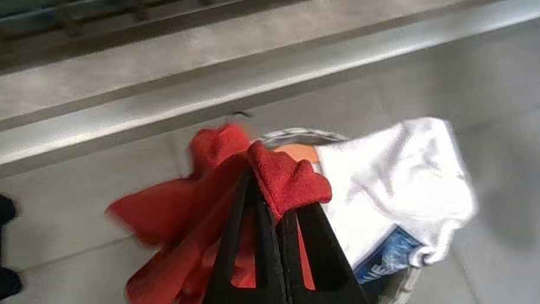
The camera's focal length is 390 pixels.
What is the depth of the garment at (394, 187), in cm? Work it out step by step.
Real size ≈ 22.2 cm
Endpoints: (379, 132), (417, 266)
Size in pixels = √((417 − 379)² + (266 − 132)²) = 139 px
Distance = focal length × real size / size in pixels = 390 × 22.2 / 139 = 62.3 cm
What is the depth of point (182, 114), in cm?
92.3
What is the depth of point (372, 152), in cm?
64.0
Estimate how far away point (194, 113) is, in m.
0.94
